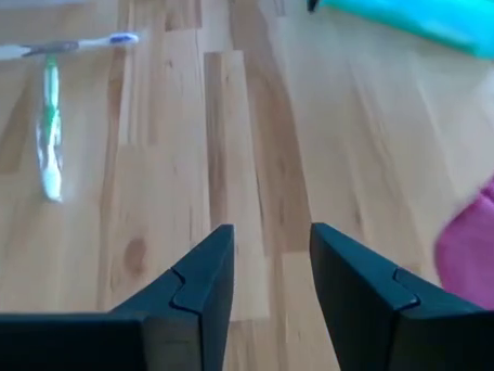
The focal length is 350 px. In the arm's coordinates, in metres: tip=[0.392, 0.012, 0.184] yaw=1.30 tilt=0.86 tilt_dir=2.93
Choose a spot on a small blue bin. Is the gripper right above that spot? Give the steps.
Small blue bin: pixel (473, 14)
Going straight down, the gripper lands at: (274, 315)
Error right in the image ≈ 0.207 m
Error up in the image ≈ 0.270 m
Image right, in the arm's axes = (cos(yaw), sin(yaw)) = (cos(1.30), sin(1.30)) = (0.267, 0.964)
Image up, in the arm's axes = (-sin(yaw), cos(yaw)) = (-0.964, 0.267)
Move = error right × image right + error up × image up = 0.207 × (0.267, 0.964) + 0.270 × (-0.964, 0.267) = (-0.205, 0.272) m
Goal = tip + move = (0.392, 0.012) + (-0.205, 0.272) = (0.187, 0.284) m
Length of the move = √((-0.205)² + 0.272²) = 0.341 m
Lined up (within 0.02 m)? 0.341 ≥ 0.02, so no
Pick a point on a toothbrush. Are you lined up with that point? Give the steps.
Toothbrush: pixel (12, 51)
Going straight down, the gripper lands at: (274, 315)
Error right in the image ≈ -0.289 m
Error up in the image ≈ 0.280 m
Image right, in the arm's axes = (cos(yaw), sin(yaw)) = (cos(1.30), sin(1.30)) = (0.267, 0.964)
Image up, in the arm's axes = (-sin(yaw), cos(yaw)) = (-0.964, 0.267)
Move = error right × image right + error up × image up = -0.289 × (0.267, 0.964) + 0.280 × (-0.964, 0.267) = (-0.347, -0.204) m
Goal = tip + move = (0.392, 0.012) + (-0.347, -0.204) = (0.045, -0.192) m
Length of the move = √((-0.347)² + (-0.204)²) = 0.403 m
Lined up (within 0.02 m)? 0.403 ≥ 0.02, so no
